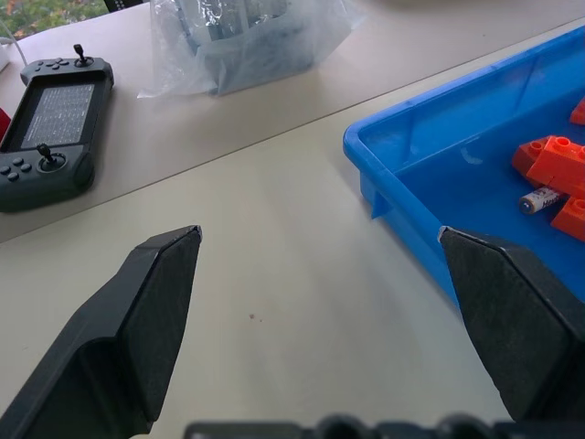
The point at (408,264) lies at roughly 23.0 cm from the camera.
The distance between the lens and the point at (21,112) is 31.5 cm.
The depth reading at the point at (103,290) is 6.6 cm.
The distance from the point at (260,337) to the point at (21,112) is 29.3 cm.
